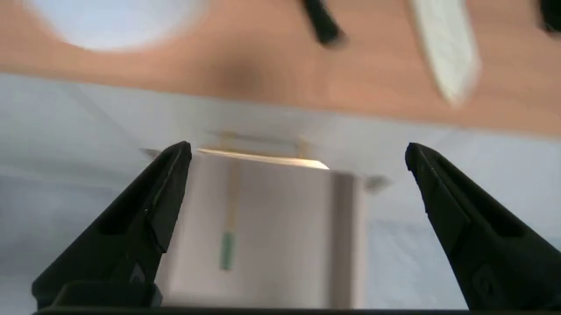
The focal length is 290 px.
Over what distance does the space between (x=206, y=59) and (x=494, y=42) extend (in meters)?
0.309

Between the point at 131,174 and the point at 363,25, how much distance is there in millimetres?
569

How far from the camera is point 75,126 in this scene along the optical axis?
15.29 inches

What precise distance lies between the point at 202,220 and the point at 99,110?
33.4 centimetres

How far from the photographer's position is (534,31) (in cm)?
31.9

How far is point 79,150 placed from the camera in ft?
1.628

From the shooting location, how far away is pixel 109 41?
0.239 m

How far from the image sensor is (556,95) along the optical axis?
290 millimetres

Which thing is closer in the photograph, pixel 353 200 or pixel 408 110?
pixel 408 110

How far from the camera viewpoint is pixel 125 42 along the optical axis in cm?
24.2

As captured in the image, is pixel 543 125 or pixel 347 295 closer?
pixel 543 125

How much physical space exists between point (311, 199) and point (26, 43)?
1.725 ft

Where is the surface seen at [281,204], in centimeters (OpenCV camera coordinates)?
(0.5, 10.6, 63.3)

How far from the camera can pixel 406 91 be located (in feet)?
0.904

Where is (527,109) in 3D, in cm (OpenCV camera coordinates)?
(24.7, -4.7, 28.2)

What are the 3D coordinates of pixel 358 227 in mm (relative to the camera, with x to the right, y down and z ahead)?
(140, 126, 502)

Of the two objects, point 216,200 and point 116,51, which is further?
point 216,200

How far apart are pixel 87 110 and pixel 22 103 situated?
7.2cm

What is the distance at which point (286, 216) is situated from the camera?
625 millimetres

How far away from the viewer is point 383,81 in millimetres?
278

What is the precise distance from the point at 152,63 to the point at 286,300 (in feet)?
1.644
